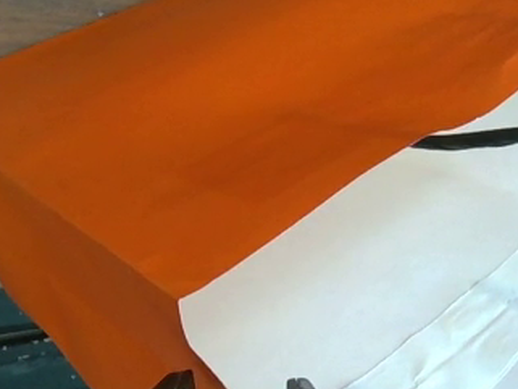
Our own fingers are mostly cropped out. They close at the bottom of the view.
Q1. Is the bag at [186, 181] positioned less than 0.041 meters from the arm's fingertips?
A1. No.

